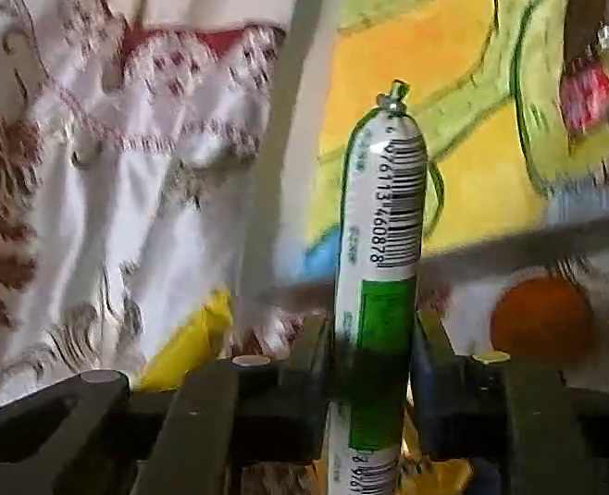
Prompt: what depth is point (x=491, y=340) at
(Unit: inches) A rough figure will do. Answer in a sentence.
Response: Point (x=491, y=340) is at a depth of 9in.

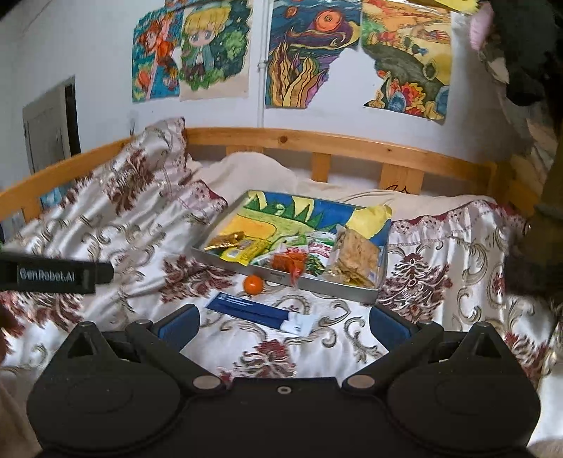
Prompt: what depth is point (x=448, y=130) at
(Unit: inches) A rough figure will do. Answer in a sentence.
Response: Point (x=448, y=130) is at a depth of 23in.

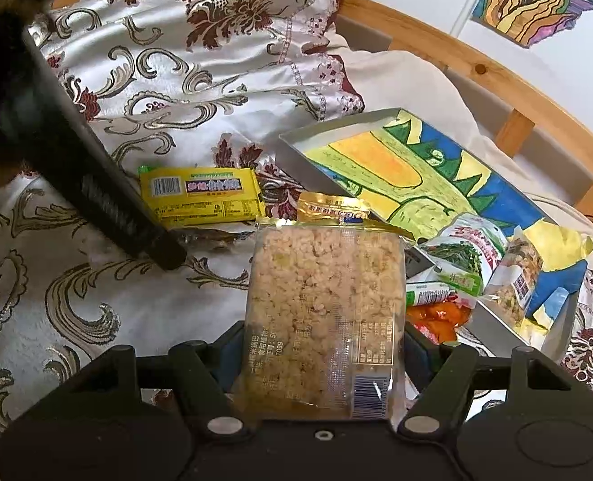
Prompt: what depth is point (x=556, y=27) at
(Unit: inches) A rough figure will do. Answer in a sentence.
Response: Point (x=556, y=27) is at a depth of 14in.

